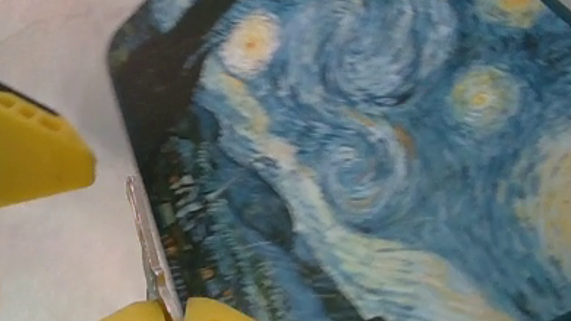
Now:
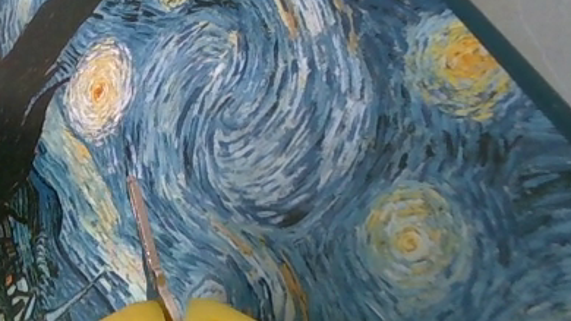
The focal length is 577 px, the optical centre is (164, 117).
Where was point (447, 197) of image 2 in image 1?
moved
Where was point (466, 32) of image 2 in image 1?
moved
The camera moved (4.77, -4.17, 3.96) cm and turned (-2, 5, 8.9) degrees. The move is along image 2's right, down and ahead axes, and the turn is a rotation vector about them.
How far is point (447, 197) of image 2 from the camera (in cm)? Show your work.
Match in image 1: it moved, so can't triangulate
Depth ≈ 8.3 cm
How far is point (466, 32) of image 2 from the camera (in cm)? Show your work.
Match in image 1: it moved, so can't triangulate
Depth ≈ 8.7 cm
